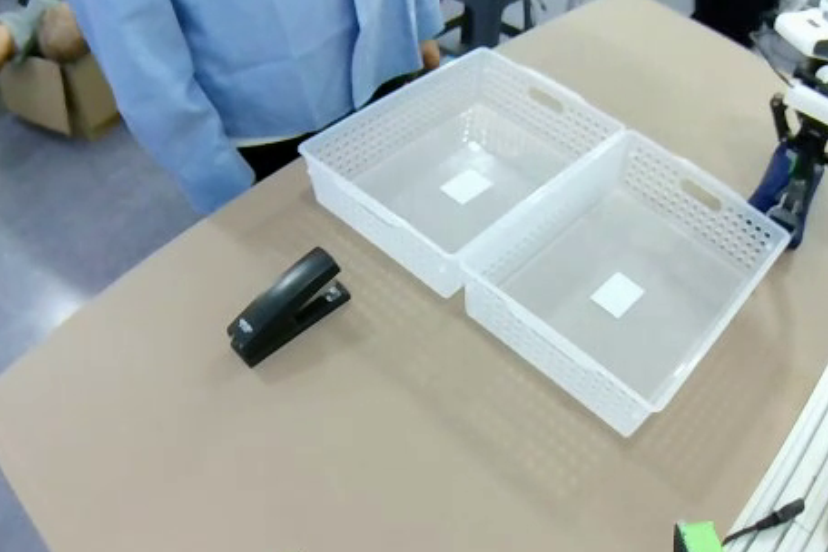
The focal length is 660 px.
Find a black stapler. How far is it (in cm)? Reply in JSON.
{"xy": [304, 295], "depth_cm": 56.7}
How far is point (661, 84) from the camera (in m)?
0.861
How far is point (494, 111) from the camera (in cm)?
78.0
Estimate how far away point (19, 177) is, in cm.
198.9
